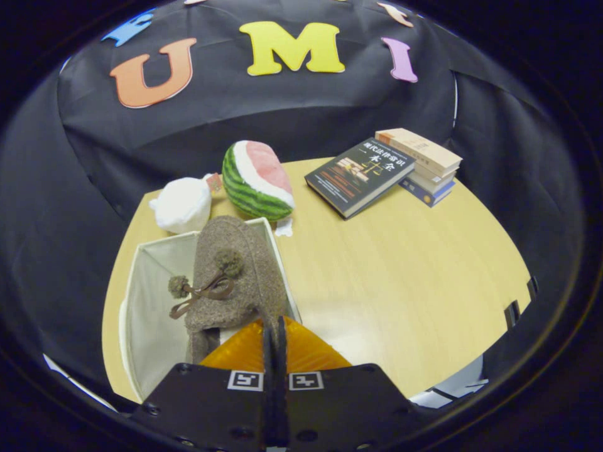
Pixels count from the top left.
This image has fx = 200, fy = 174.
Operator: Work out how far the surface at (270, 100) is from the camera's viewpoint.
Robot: I'd say 21.7 in.
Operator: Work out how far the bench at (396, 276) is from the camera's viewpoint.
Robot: I'd say 13.6 in.
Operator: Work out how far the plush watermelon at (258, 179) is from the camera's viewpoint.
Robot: I'd say 15.3 in.
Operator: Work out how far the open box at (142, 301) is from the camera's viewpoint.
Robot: I'd say 7.3 in.
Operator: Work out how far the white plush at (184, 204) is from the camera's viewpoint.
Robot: I'd say 14.8 in.
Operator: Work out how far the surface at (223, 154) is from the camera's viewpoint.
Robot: I'd say 25.4 in.
